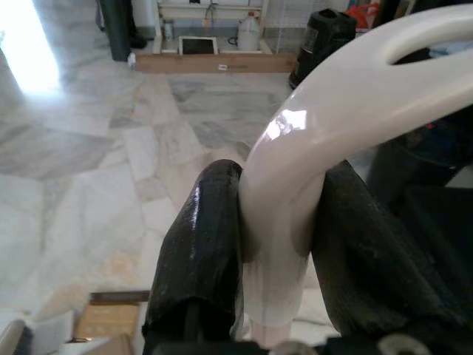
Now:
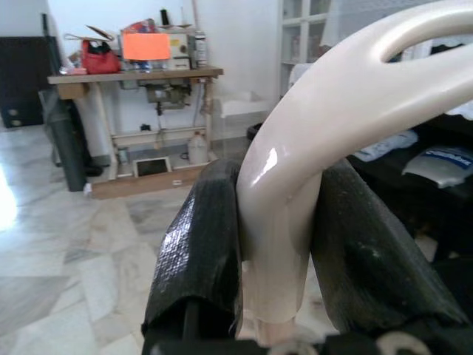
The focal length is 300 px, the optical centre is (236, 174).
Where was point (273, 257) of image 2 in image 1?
on the gripper
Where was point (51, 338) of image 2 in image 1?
[100, 187]
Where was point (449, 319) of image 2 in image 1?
on the gripper
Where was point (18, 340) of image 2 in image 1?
[73, 183]
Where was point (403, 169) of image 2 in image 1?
out of view
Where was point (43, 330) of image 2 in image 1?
[93, 180]
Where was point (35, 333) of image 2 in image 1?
[87, 180]
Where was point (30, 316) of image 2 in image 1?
[82, 166]
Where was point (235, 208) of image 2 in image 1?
on the gripper
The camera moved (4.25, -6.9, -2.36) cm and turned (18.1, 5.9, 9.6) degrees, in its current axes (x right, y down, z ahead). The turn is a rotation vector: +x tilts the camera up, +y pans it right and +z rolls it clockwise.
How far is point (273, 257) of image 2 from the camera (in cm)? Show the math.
Match in image 1: it moves with the camera, so can't triangulate
Depth ≈ 7.7 cm
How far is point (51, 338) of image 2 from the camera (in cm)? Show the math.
Match in image 1: (100, 187)
Lens distortion: small
Without the rotation = (100, 187) rotated by (-18.1, -5.9, -9.6) degrees = (61, 320)
Shift in y = 320 - 338 = -18 px
Pixels from centre = 320 - 174 = 146 px
Depth = (focal length · move down - pixels from centre · move ahead) / shift = (300 · (-6.9) - 146 · (-2.36)) / (-18) = (-2070 - (-344.56)) / (-18) = -1725.44 / (-18) = 95.9 cm
